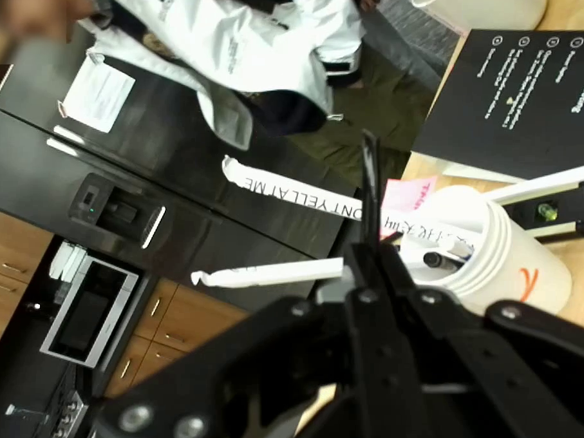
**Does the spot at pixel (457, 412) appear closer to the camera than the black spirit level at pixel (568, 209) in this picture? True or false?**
True.

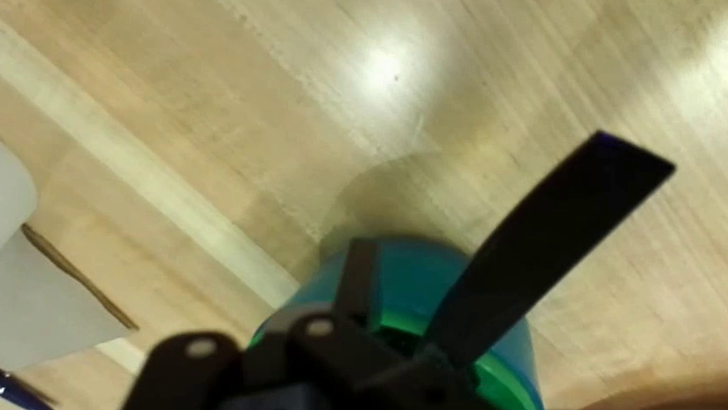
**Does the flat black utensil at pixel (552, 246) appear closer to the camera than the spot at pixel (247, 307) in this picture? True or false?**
True.

